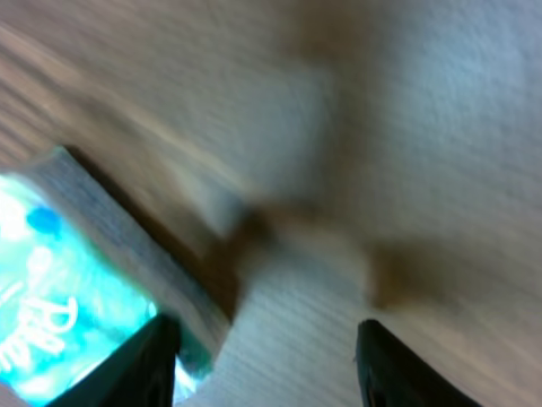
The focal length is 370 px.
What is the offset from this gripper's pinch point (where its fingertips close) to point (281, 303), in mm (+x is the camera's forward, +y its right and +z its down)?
(14, 2, -5)

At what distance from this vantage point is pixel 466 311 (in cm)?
9.8

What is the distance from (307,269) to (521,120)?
64 millimetres

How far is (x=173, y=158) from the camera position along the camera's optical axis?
0.102 metres

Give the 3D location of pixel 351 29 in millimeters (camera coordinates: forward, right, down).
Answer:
(84, 19, -40)

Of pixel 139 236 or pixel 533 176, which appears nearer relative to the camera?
pixel 533 176

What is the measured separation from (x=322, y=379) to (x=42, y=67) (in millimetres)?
123

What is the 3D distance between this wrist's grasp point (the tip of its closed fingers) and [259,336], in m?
0.021

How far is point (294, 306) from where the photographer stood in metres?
0.108

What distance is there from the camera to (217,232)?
10.6 cm

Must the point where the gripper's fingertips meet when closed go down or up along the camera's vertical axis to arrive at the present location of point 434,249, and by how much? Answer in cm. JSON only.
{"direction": "up", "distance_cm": 2.2}

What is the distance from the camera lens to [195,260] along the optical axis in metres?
0.110

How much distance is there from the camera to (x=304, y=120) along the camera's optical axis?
9.2 cm

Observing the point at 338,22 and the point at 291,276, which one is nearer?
the point at 338,22

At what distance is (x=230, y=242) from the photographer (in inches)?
4.19

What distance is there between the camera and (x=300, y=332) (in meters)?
0.111

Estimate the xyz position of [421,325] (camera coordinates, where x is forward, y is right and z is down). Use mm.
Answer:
(102, 42, 34)

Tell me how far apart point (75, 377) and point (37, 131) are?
0.230ft

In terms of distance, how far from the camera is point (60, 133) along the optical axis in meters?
0.107

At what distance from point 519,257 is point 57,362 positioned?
121mm

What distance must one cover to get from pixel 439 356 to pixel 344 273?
0.037m

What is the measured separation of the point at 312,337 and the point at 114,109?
3.43 inches

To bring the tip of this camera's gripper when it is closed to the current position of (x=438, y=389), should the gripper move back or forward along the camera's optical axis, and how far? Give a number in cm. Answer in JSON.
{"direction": "back", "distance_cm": 3.7}

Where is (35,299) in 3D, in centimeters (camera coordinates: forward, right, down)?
(9.1, -5.8, 2.4)
